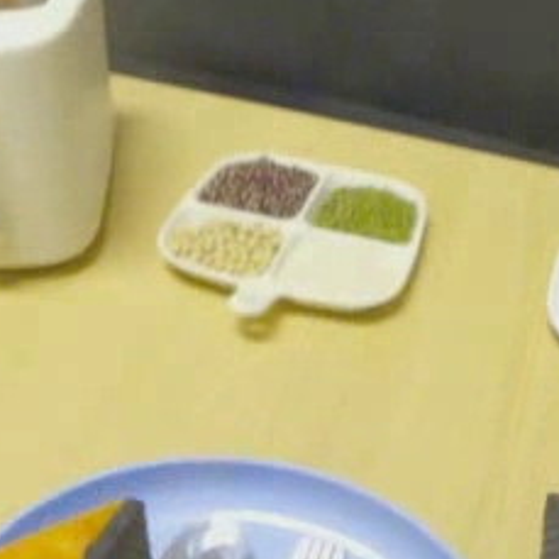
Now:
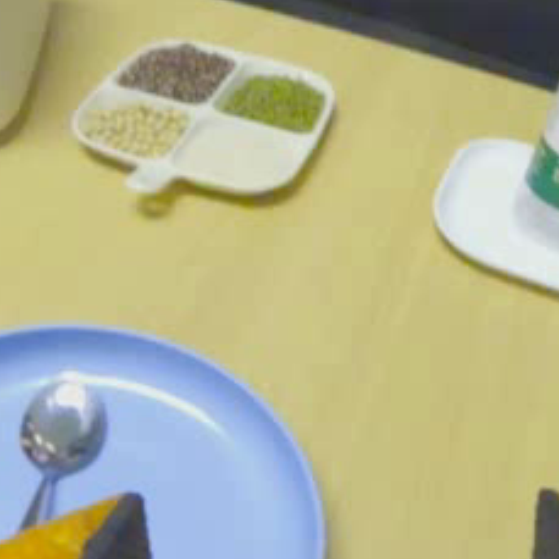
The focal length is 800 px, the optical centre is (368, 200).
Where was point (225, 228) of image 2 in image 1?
[336, 346]
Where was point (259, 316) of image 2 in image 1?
[391, 433]
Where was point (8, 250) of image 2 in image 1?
[107, 375]
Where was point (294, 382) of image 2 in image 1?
[440, 500]
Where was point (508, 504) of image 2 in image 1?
out of view
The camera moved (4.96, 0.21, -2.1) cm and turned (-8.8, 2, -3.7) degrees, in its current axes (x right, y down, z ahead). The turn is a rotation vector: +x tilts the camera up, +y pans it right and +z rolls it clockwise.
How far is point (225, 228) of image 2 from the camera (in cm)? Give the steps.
In image 1: (336, 346)
Lens distortion: too large to triangulate
Depth by eye ≈ 47.6 cm
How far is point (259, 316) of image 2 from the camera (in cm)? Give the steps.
In image 1: (391, 433)
Lens distortion: too large to triangulate
Depth by eye ≈ 42.5 cm
